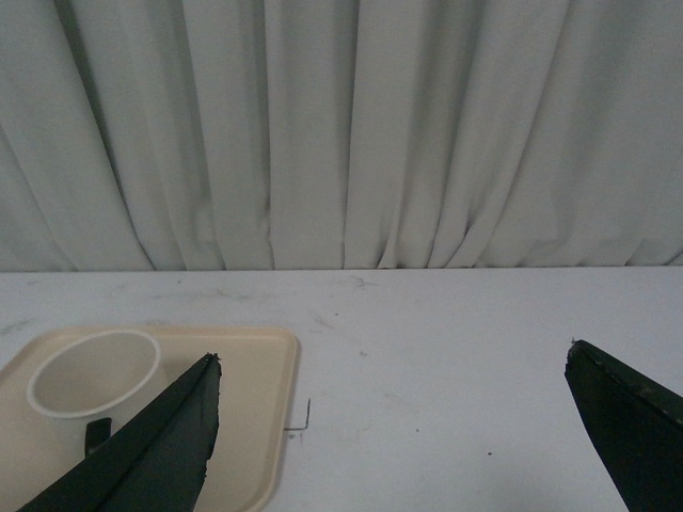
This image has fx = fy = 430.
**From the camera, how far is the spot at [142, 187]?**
Somewhere near 548 mm.

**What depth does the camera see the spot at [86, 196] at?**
Roughly 549 mm.

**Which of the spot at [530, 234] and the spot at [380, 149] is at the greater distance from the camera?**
That would be the spot at [530, 234].

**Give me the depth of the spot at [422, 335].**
Close to 519 mm.

